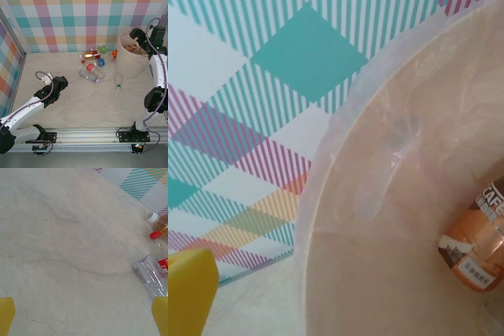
<question>By how much, and which way, is the bin located at <379, 271> off to the side of the gripper?</question>
<answer>0.3 inches to the right.</answer>
<question>Forward gap along the gripper's axis between gripper tips and the bin located at <379, 271>?</question>
<answer>Roughly 3.6 inches.</answer>
